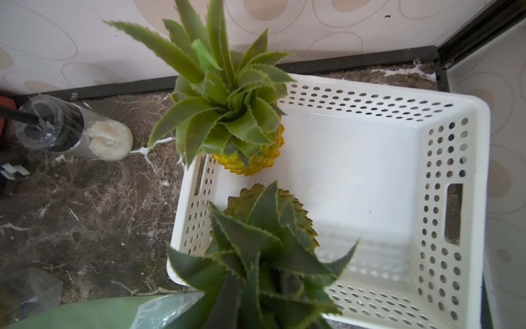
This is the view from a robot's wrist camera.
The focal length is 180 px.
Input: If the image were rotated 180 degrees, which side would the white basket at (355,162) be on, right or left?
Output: left
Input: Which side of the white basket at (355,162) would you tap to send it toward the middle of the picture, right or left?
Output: right
